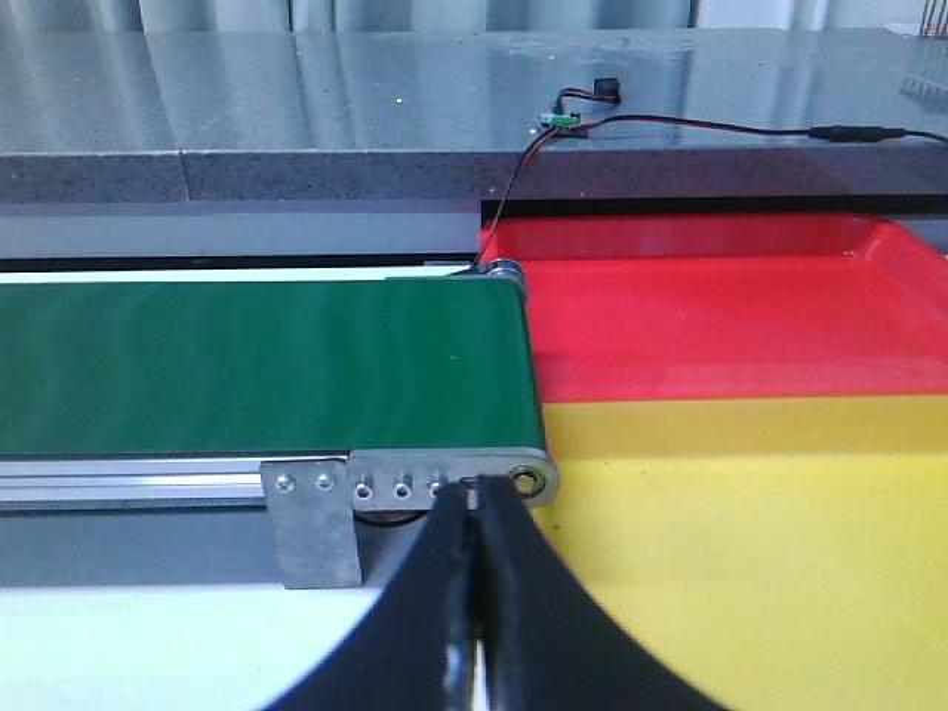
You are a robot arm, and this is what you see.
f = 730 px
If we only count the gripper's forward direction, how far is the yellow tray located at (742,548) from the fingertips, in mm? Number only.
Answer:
176
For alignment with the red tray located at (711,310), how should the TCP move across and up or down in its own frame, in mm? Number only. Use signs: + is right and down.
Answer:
+165, +91
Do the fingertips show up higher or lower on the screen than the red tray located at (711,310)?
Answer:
lower
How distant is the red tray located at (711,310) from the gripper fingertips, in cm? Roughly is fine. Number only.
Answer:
44
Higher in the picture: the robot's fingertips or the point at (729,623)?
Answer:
the robot's fingertips
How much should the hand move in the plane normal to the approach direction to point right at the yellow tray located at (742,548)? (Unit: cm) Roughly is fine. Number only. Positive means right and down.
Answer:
+12, +13
